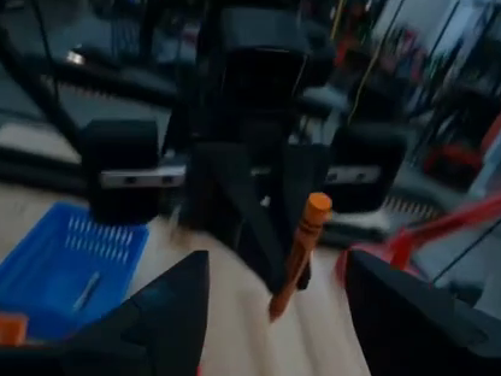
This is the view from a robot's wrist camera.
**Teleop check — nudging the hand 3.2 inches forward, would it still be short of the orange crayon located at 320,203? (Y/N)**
N

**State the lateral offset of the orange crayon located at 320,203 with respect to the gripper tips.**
Looks like 1.8 centimetres to the right.

